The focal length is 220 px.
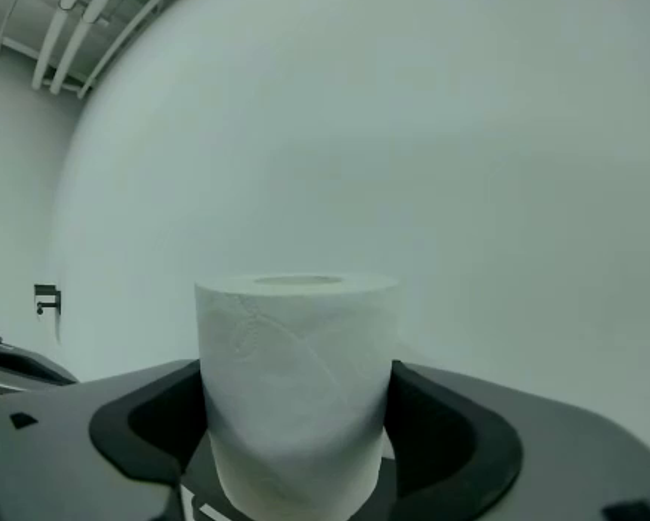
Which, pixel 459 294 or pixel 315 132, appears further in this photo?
pixel 315 132

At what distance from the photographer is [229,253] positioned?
219 millimetres

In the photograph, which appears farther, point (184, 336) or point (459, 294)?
point (184, 336)

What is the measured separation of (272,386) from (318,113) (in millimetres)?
231

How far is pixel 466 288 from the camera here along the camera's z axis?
149 mm

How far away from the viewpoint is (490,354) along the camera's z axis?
139mm

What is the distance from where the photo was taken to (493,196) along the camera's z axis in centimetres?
14.6

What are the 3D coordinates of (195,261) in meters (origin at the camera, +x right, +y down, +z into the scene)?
(-0.152, 0.003, 0.236)

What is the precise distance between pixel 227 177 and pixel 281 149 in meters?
0.07

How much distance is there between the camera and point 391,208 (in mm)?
171

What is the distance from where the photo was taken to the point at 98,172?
427 mm

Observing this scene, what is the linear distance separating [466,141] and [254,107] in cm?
23.1

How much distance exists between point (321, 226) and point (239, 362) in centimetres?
14.3

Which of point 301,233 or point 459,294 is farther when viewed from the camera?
point 301,233

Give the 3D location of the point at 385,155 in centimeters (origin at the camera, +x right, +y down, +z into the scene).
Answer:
(5.2, -8.7, 17.5)

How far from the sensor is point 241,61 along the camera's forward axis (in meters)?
0.25

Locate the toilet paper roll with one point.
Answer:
(297, 398)

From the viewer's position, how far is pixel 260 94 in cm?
22.8
